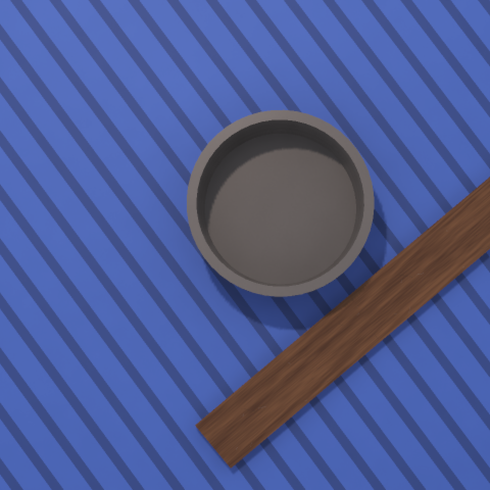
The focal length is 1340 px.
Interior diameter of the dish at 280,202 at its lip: 0.065 m
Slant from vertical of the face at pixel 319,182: 90°
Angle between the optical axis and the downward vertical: 5°
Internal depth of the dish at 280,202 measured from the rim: 0.022 m
